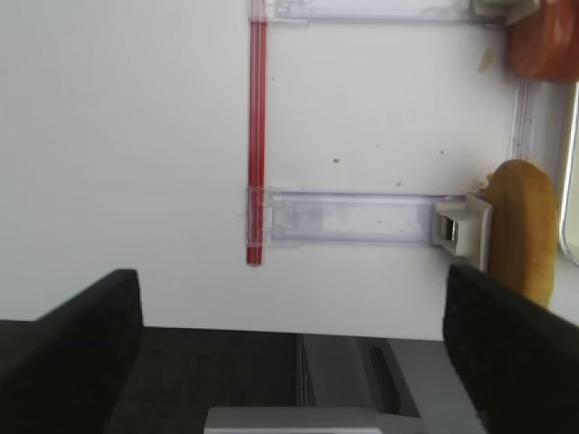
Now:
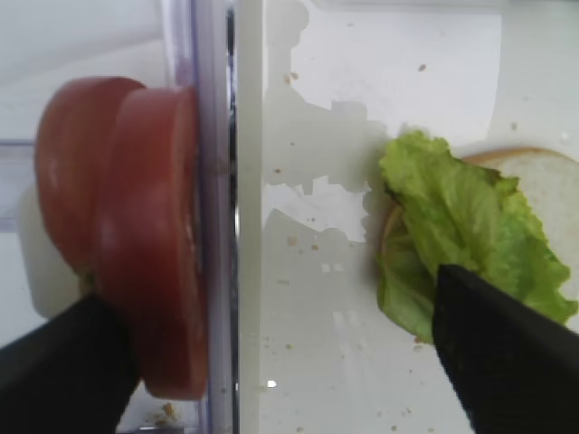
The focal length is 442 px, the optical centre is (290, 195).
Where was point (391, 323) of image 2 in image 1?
out of view
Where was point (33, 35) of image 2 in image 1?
out of view
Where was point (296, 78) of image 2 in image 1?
out of view
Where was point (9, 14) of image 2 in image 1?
out of view
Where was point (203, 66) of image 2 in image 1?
out of view
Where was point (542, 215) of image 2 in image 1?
out of view
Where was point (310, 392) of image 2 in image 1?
out of view
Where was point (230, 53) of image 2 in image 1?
out of view
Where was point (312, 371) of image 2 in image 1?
out of view
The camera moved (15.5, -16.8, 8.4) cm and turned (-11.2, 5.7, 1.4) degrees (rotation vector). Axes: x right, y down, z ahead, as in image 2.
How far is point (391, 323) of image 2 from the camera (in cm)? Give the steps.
Match in image 1: out of view, so can't triangulate
Estimated depth ≈ 19.4 cm
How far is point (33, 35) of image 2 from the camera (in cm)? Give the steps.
Match in image 1: out of view, so can't triangulate
Estimated depth ≈ 14.7 cm
